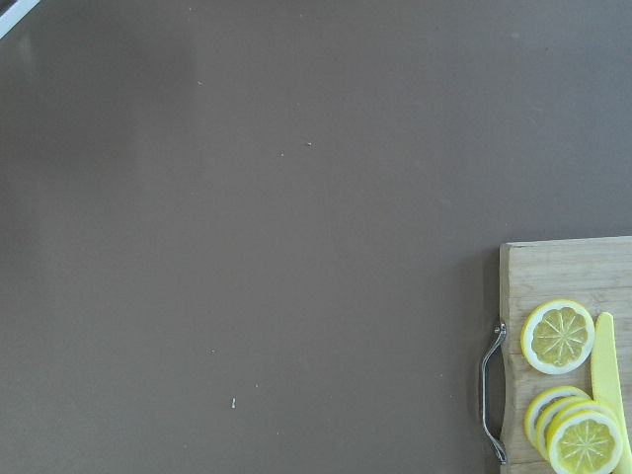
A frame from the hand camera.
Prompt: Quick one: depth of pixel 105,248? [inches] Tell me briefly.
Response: The z-distance from the camera to pixel 105,248 is 13.3 inches.

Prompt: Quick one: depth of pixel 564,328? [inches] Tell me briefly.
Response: The z-distance from the camera to pixel 564,328 is 13.7 inches.

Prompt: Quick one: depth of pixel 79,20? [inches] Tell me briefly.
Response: The z-distance from the camera to pixel 79,20 is 12.7 inches.

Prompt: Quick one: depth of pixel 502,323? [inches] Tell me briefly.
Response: The z-distance from the camera to pixel 502,323 is 13.9 inches.

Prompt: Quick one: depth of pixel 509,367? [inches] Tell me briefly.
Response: The z-distance from the camera to pixel 509,367 is 14.0 inches.

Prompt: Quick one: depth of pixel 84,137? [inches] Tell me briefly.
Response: The z-distance from the camera to pixel 84,137 is 13.0 inches.

